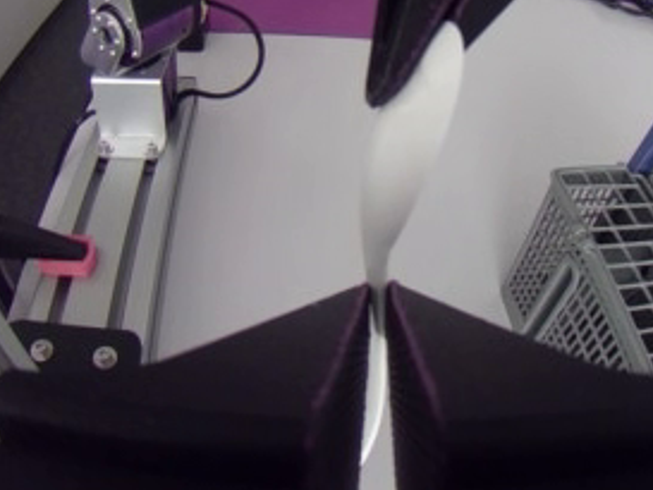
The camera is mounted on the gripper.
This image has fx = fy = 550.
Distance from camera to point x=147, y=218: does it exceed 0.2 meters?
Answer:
yes
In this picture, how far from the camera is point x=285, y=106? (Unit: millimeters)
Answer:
528 millimeters
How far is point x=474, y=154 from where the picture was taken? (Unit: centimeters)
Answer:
51.0 centimeters
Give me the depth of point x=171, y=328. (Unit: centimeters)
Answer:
35.7 centimeters
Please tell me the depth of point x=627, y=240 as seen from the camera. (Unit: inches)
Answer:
11.3 inches
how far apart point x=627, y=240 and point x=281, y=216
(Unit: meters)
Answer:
0.259 meters
